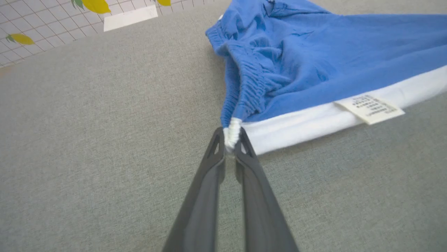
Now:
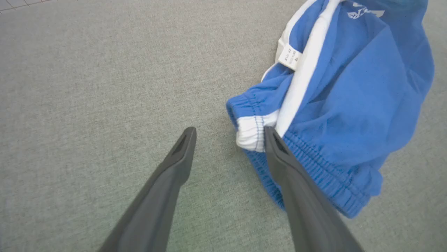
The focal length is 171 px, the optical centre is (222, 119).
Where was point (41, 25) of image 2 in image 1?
[99, 55]
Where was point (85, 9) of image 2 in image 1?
[130, 40]
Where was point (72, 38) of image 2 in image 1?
[125, 63]
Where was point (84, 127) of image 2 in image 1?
[142, 127]
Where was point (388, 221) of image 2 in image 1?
[372, 190]
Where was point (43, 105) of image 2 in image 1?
[111, 113]
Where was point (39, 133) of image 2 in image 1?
[111, 132]
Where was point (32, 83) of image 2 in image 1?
[101, 98]
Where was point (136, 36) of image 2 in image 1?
[171, 59]
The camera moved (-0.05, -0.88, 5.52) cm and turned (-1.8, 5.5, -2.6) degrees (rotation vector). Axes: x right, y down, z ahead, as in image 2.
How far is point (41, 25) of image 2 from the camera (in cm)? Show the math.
Same point in image 1: (99, 55)
Lens distortion: too large to triangulate
Depth ≈ 19.1 cm
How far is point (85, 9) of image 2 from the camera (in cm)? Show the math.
Same point in image 1: (130, 40)
Lens distortion: too large to triangulate
Depth ≈ 20.5 cm
